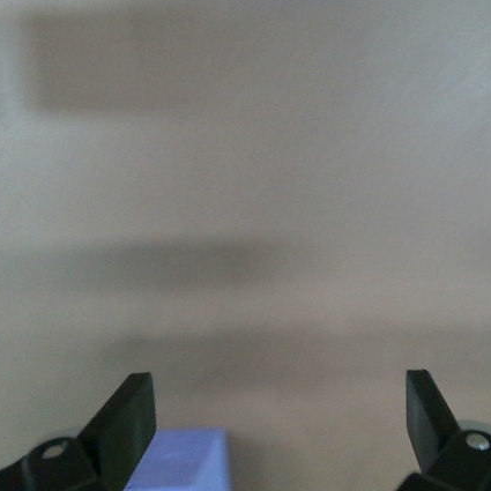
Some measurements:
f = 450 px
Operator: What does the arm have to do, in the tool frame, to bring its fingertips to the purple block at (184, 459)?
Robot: left 6.8 cm, then down 10.7 cm, then forward 10.5 cm
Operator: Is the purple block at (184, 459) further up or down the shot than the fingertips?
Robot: down
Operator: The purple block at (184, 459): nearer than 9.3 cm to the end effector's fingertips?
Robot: nope
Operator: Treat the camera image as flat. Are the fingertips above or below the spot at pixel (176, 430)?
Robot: above
